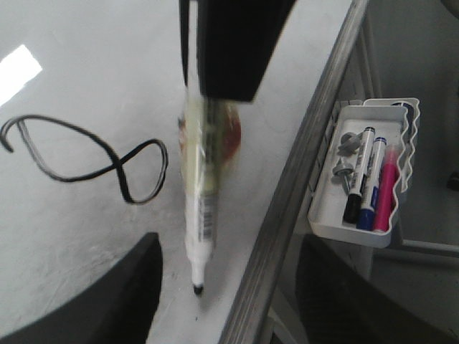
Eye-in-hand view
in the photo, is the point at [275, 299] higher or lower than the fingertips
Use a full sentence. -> In the photo, the point at [275, 299] appears lower than the fingertips.
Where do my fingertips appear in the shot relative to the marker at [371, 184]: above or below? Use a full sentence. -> In the shot, the fingertips are below the marker at [371, 184].
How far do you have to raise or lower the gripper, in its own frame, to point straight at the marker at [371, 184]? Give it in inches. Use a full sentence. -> For the arm to point straight at the marker at [371, 184], its up/down shift in the end effector's frame is 4.1 inches down.
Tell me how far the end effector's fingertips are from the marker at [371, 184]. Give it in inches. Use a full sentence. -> The Euclidean distance from the gripper fingertips to the marker at [371, 184] is 13.7 inches.
